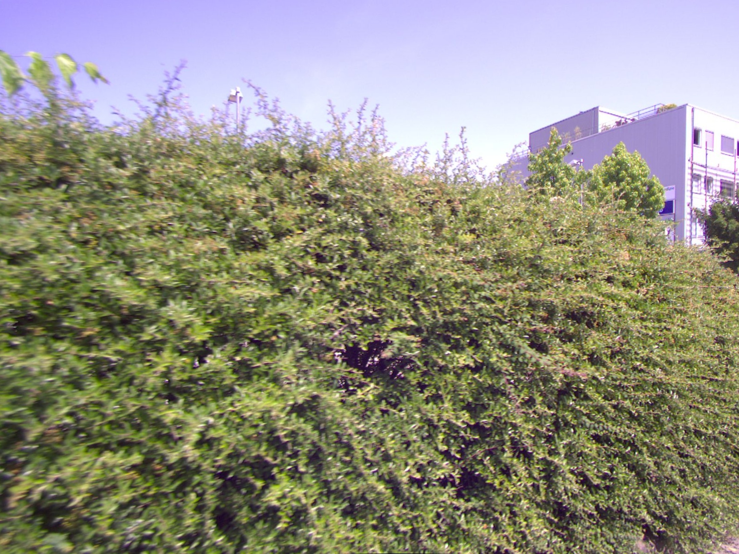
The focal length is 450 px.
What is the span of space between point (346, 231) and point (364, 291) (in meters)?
0.24

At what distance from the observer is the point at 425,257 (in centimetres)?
181

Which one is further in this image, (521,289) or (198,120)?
(198,120)

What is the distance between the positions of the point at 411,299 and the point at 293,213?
0.56 meters

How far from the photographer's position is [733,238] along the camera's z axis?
25606 millimetres

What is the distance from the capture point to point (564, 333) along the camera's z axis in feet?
6.75

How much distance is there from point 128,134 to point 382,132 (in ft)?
3.58

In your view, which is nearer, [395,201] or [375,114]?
[395,201]

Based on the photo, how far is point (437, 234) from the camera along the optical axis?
6.50 ft

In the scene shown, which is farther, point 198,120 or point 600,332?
point 198,120

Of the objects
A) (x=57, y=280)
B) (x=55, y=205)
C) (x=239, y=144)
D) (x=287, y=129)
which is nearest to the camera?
(x=57, y=280)

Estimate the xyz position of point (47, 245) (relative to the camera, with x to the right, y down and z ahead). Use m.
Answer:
(-1.07, -0.10, 1.59)

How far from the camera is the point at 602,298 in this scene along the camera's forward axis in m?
2.14

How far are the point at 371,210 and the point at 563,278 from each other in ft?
3.44

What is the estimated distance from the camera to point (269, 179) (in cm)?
3357

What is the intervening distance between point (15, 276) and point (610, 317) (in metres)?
2.32

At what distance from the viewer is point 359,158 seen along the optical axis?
1905mm

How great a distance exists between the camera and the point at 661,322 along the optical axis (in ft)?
7.49

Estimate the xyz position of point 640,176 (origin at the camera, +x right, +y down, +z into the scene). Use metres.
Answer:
(12.41, -4.43, 20.09)

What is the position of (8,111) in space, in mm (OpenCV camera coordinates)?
(-1425, -632, 1908)

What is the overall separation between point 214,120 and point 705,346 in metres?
2.96

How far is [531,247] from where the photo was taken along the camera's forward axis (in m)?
2.03

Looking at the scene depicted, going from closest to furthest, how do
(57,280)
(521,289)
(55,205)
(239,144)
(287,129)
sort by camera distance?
(57,280), (55,205), (521,289), (239,144), (287,129)
